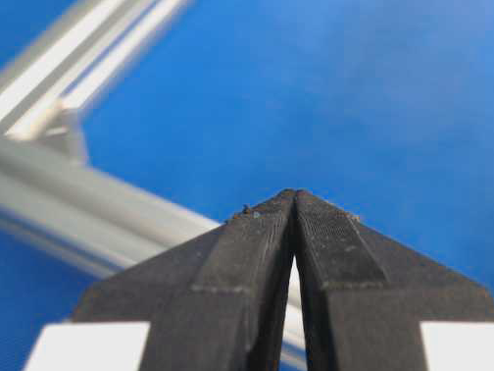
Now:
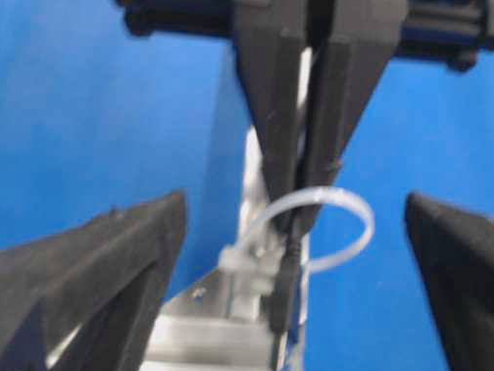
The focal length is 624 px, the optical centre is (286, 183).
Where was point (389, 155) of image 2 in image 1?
out of view
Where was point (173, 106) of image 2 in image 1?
out of view
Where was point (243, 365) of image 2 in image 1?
out of view
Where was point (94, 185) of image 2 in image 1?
[423, 180]
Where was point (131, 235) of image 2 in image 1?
on the gripper
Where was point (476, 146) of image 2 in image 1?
out of view
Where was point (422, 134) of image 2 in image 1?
out of view
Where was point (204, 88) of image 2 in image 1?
out of view
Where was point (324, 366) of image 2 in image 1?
out of view
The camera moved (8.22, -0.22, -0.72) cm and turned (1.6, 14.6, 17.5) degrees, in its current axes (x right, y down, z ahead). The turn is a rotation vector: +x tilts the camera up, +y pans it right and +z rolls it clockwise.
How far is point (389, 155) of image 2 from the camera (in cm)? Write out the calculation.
Match in image 1: out of view, so can't triangulate
Depth by eye ~ 33.3 cm
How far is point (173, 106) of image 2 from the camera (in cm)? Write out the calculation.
Match in image 1: out of view, so can't triangulate
Depth by eye ~ 34.6 cm
